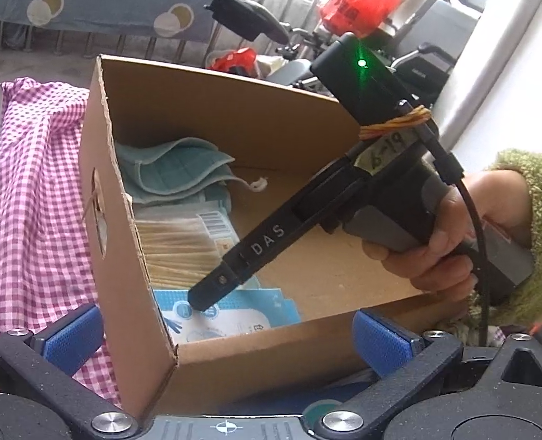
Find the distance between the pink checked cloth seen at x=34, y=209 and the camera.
25.3 cm
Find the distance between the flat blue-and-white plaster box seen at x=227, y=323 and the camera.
25.2 cm
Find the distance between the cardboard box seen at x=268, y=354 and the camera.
16.2 cm
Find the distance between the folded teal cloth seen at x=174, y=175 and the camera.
34.4 cm
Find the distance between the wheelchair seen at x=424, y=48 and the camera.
114.4 cm
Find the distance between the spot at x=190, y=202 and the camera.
33.8 cm
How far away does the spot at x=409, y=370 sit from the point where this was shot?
7.5 cm
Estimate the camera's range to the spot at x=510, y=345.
8.0 cm
